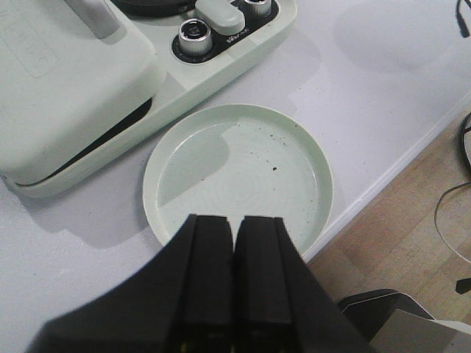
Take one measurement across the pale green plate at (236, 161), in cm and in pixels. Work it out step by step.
True size ≈ 18.5 cm
Opposite edges: (145, 170), (332, 183)
Size in pixels = √((332 - 145)² + (183 - 170)²) = 187 px
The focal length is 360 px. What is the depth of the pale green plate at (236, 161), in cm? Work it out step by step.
Distance from the camera = focal length × true size / size in pixels = 360 × 18.5 / 187 = 35.6 cm
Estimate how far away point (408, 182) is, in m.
1.21
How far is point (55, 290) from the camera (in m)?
0.32
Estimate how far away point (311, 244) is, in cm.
32.9
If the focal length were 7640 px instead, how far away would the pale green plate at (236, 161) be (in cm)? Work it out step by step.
Distance from the camera = focal length × true size / size in pixels = 7640 × 18.5 / 187 = 755.8 cm
